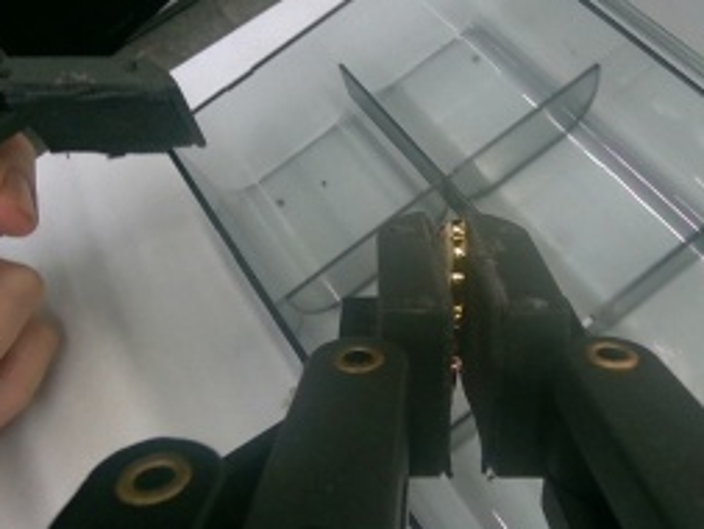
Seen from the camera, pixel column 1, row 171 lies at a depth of 156 mm.
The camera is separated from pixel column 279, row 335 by 203 mm.
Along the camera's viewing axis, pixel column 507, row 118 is 206 mm out.
